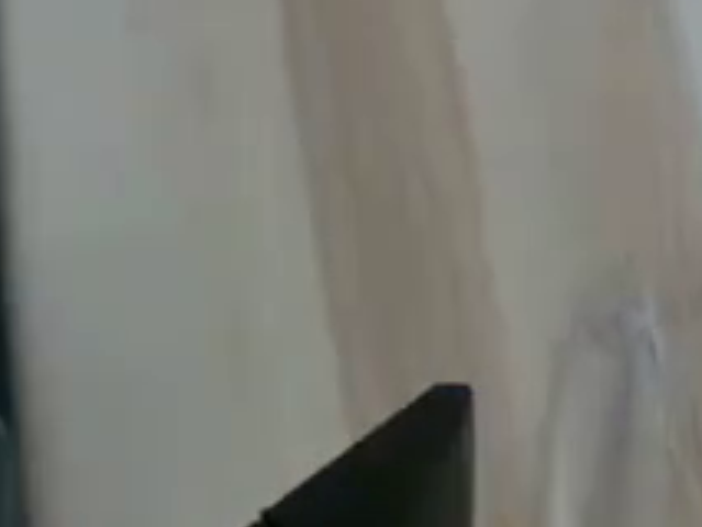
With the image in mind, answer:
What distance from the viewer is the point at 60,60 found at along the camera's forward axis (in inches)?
9.17

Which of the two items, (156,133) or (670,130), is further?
(156,133)

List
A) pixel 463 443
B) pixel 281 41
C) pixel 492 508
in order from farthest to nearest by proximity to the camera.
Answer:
pixel 281 41, pixel 492 508, pixel 463 443

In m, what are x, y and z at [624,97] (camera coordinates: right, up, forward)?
(0.051, 0.031, 0.195)

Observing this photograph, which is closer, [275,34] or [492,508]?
[492,508]

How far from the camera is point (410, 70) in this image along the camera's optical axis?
209mm

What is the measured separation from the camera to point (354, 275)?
205 millimetres

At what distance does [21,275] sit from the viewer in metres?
0.23

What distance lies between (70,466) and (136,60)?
81mm

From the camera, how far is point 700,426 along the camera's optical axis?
0.593 ft

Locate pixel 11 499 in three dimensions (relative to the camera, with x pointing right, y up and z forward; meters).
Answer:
(-0.061, -0.043, 0.212)

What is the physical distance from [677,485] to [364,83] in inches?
3.78

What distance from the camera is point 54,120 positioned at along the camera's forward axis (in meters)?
0.23

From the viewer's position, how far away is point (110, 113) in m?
0.23

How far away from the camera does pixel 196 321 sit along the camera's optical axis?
21.3cm

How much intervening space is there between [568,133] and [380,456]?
12.2cm
